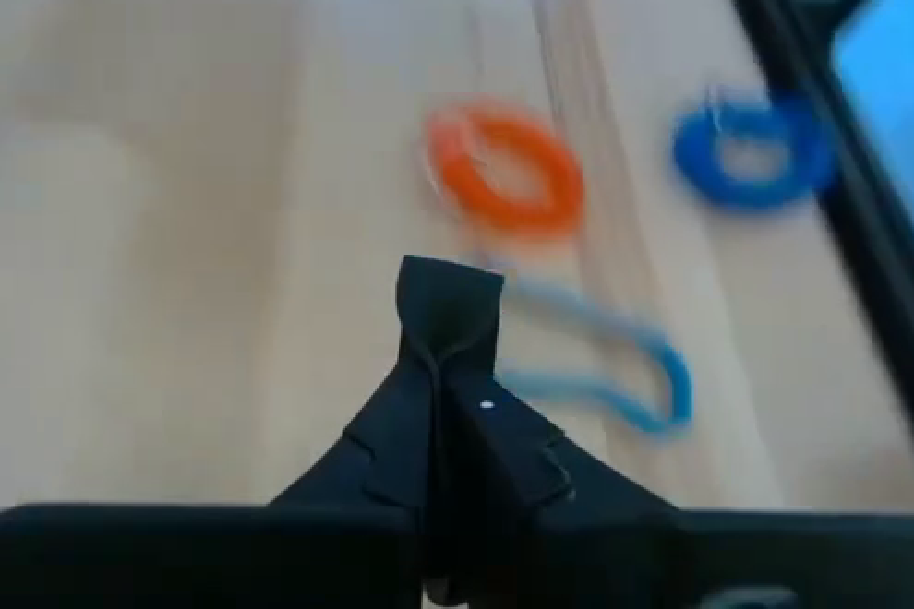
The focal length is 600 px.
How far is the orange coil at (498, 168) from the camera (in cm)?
21.0
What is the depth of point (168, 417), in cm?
15.9
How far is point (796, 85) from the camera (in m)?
0.24
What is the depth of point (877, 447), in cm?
17.0
